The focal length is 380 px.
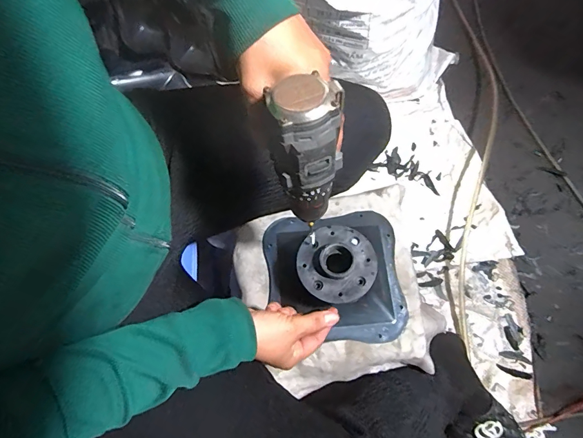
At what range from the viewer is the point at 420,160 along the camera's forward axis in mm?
877

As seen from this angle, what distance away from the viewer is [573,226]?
2.757ft

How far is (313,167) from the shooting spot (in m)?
0.294

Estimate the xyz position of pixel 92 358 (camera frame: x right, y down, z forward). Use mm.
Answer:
(-171, 120, 323)

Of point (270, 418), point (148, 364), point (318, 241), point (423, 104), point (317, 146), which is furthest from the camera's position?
point (423, 104)

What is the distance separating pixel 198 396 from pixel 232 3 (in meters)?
0.355

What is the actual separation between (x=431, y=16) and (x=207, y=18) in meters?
0.641

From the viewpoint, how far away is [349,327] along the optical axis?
1.651ft

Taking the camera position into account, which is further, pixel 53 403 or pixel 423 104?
pixel 423 104

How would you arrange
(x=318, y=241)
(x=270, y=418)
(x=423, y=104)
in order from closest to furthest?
(x=270, y=418), (x=318, y=241), (x=423, y=104)

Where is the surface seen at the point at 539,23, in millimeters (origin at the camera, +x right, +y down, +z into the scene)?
(703, -553, 1067)

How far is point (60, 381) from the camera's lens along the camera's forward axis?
0.306 m

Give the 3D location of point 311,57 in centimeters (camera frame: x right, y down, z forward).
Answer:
(1.6, -12.7, 29.7)

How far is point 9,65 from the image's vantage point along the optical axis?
0.625 ft

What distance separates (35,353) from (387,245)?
0.426 m

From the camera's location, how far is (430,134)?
90.7cm

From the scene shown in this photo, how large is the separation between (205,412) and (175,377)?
57 millimetres

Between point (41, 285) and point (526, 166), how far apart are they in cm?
96.3

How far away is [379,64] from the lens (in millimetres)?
719

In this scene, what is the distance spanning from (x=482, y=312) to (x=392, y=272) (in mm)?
362

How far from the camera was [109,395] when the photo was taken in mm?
318

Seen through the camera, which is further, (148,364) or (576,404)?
(576,404)

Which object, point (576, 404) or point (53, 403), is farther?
point (576, 404)
